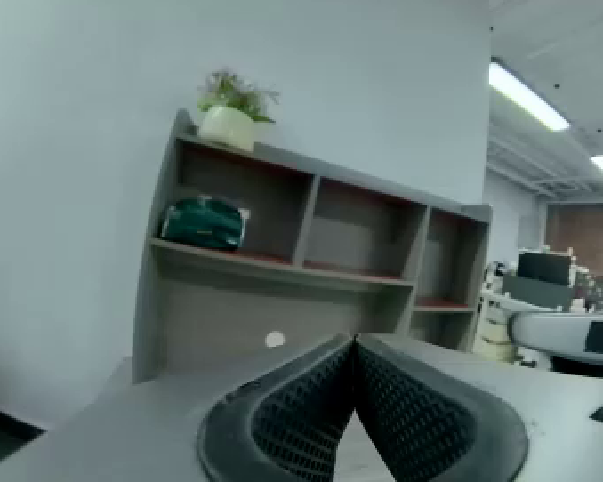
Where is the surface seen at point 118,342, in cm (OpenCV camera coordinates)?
(-46.6, 26.4, 62.5)

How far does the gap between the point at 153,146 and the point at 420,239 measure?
2.310 feet

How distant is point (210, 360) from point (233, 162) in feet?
1.661

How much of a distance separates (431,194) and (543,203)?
17.736 ft

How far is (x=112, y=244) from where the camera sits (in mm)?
604

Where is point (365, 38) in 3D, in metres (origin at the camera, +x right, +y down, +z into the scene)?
(0.184, -0.634, 0.680)

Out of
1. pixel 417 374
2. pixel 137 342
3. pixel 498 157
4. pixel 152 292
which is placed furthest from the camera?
pixel 498 157

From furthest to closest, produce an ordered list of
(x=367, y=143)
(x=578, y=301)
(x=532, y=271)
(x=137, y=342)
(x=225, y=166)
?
(x=532, y=271), (x=578, y=301), (x=367, y=143), (x=225, y=166), (x=137, y=342)

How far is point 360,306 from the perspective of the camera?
0.765m

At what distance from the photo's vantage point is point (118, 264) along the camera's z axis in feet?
2.006

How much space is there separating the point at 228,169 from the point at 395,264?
519 mm

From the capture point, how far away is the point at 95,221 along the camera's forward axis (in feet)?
1.934

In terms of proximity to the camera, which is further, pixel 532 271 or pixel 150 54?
pixel 532 271

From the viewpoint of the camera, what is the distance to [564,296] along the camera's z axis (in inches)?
73.15

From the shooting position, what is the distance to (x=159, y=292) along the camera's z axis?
640 millimetres

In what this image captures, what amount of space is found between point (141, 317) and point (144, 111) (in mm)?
476

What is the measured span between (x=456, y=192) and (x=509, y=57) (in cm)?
203.0

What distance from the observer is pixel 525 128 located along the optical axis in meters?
2.543

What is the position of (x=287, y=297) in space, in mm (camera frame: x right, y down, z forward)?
(-39, 150, 713)

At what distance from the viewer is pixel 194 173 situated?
629 millimetres

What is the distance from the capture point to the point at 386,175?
2.441 feet

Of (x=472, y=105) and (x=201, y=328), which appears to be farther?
(x=472, y=105)

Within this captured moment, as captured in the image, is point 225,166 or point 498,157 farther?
point 498,157
